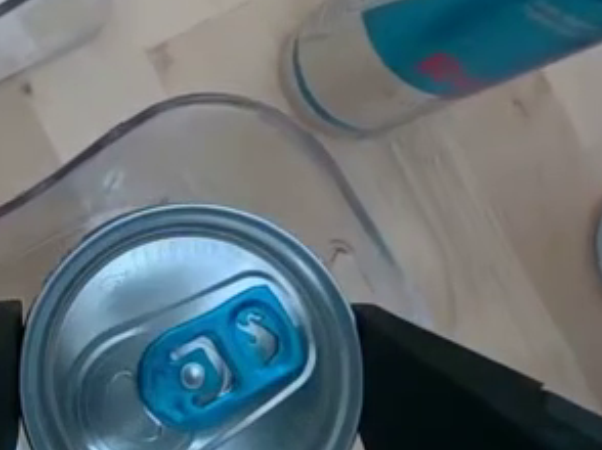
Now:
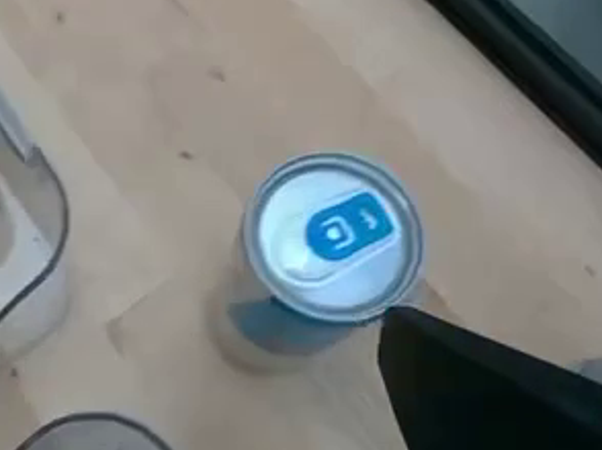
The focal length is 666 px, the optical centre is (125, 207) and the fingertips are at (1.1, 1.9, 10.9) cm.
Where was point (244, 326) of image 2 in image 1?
[383, 41]
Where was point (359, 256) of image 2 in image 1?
out of view
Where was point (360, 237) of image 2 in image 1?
out of view
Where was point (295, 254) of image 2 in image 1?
out of view
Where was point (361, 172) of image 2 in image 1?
out of view
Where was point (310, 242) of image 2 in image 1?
out of view
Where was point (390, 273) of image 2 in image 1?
out of view
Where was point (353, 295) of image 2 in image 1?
out of view
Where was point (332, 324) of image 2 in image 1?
out of view
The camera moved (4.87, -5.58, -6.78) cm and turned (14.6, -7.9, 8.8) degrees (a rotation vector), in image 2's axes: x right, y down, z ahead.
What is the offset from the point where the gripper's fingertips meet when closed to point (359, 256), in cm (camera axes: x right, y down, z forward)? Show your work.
In image 1: out of view, so can't triangulate
Depth: about 18.9 cm
Right of the camera = (x - centre x) * depth / focal length = (359 - 125) * 18.9 / 666 = 6.6 cm
Down from the camera = (y - centre y) * depth / focal length = (256 - 207) * 18.9 / 666 = 1.4 cm
Offset = (right, down, depth) - fingertips = (6.6, 1.4, 18.9) - (1.1, 1.9, 10.9) = (5.5, -0.5, 8.0) cm
Between the fingers? no
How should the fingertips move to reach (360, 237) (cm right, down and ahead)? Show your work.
In image 1: out of view, so can't triangulate
Depth: about 19.1 cm
Right of the camera = (x - centre x) * depth / focal length = (360 - 125) * 19.1 / 666 = 6.7 cm
Down from the camera = (y - centre y) * depth / focal length = (237 - 207) * 19.1 / 666 = 0.9 cm
Offset = (right, down, depth) - fingertips = (6.7, 0.9, 19.1) - (1.1, 1.9, 10.9) = (5.6, -1.0, 8.2) cm
Between the fingers? no
